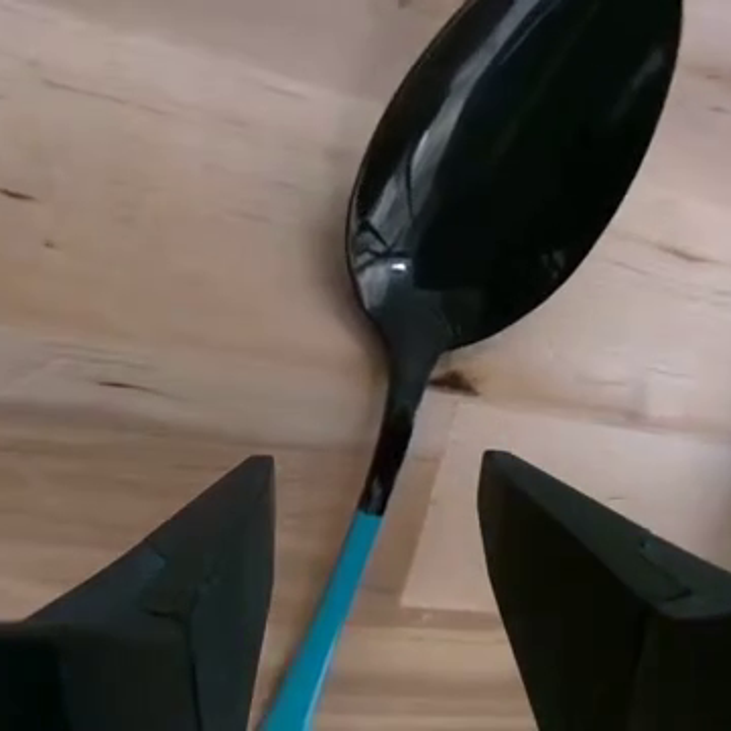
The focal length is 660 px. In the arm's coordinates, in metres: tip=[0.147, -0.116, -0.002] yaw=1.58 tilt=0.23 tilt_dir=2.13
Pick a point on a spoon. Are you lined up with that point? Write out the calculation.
Spoon: pixel (518, 120)
Going straight down, the gripper lands at: (350, 446)
Offset right in the image ≈ 0.021 m
Offset up in the image ≈ 0.057 m
Image right, in the arm's axes = (cos(yaw), sin(yaw)) = (cos(1.58), sin(1.58)) = (-0.009, 1.000)
Image up, in the arm's axes = (-sin(yaw), cos(yaw)) = (-1.000, -0.009)
Move = offset right * image right + offset up * image up = 0.021 * (-0.009, 1.000) + 0.057 * (-1.000, -0.009) = (-0.057, 0.020) m
Goal = tip + move = (0.147, -0.116) + (-0.057, 0.020) = (0.090, -0.096) m
Distance to move = sqrt((-0.057)^2 + 0.020^2) = 0.060 m
Lined up (within 0.02 m)? 0.060 >= 0.02, so no
